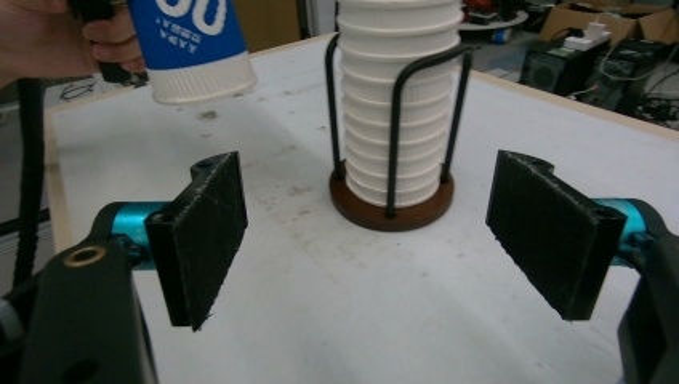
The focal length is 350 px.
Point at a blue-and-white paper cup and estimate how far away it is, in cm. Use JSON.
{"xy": [199, 68], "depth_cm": 21.9}
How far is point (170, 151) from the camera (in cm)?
37.8
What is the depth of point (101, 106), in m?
0.484
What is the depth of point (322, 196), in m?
0.305
